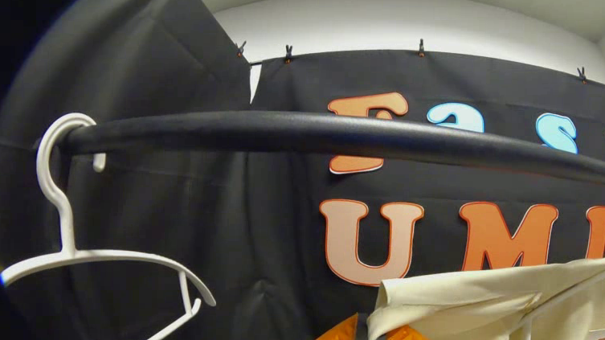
From the camera's viewpoint, the closer of the spot at pixel (547, 45) and the spot at pixel (557, 210) is the spot at pixel (557, 210).
From the camera's viewpoint, the closer of the spot at pixel (159, 203) and the spot at pixel (298, 208) is the spot at pixel (159, 203).
Straight-line distance, the spot at pixel (521, 124) to the spot at pixel (557, 210): 0.363 meters.
From where the picture was taken, the spot at pixel (213, 190) is about 0.750 meters away.
